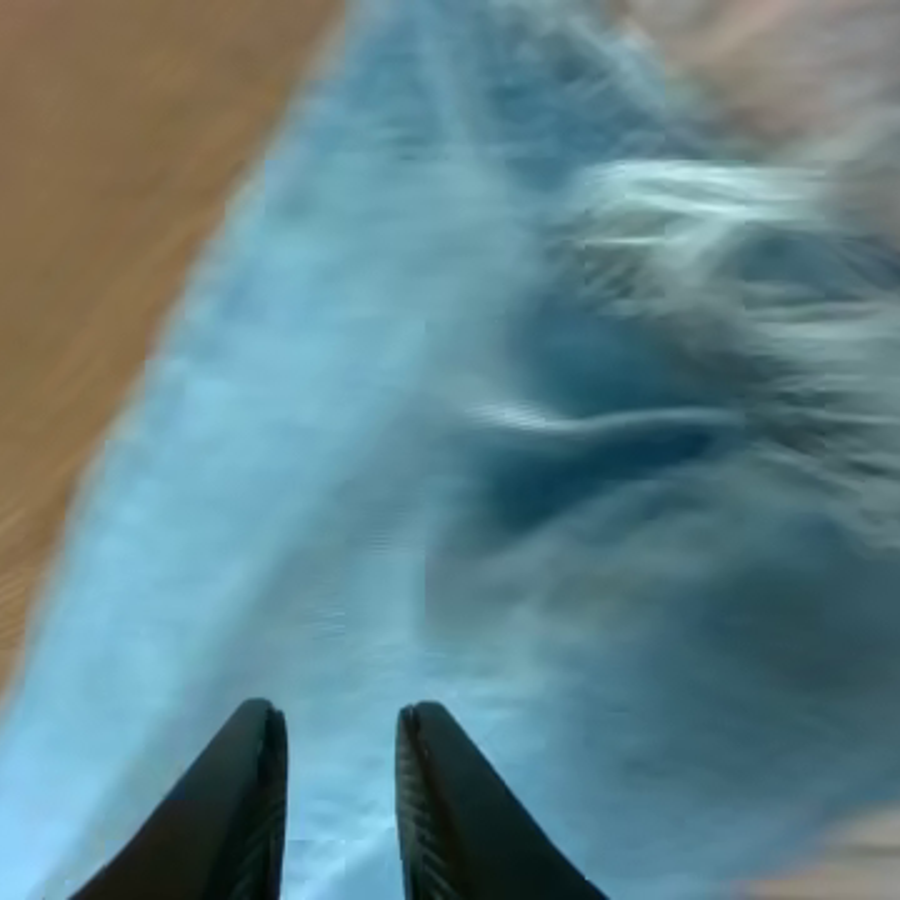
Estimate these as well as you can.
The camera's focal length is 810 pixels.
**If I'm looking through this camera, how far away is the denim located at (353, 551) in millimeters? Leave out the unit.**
166

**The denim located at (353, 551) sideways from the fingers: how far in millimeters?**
3 right

